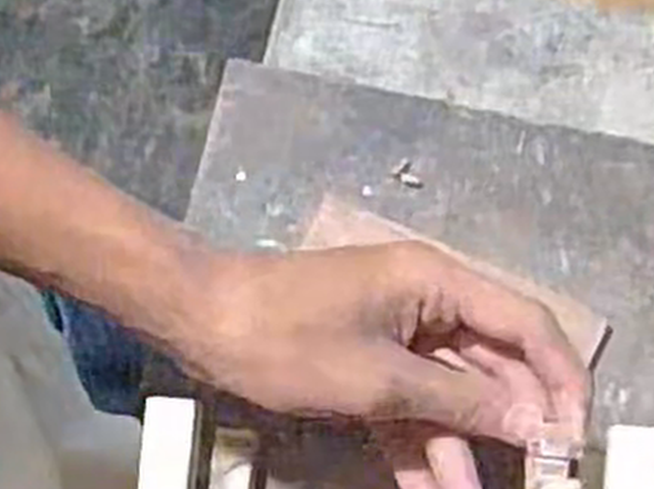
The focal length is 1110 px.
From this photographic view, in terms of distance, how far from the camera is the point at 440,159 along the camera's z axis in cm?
54.6

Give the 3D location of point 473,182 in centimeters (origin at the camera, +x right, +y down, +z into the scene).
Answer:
(7.1, -3.0, 54.0)

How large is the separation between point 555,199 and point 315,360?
20.4cm

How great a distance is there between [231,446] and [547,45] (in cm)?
27.8

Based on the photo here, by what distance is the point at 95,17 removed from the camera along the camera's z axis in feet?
5.20

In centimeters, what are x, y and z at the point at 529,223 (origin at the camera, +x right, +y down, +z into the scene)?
(9.7, -1.0, 53.2)

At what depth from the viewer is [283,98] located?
22.26 inches

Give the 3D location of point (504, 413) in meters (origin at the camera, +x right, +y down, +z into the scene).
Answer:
(0.063, 0.060, 0.386)

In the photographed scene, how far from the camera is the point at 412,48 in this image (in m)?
0.62

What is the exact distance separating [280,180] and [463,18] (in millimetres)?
150

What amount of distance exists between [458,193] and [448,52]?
0.367 ft

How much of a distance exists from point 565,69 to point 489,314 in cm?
26.6

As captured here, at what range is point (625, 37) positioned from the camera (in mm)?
608

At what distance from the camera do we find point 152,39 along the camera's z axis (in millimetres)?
1562

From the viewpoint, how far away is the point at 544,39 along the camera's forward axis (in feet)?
2.00

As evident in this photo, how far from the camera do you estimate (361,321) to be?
38.0 centimetres

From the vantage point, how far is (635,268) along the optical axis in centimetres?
52.0
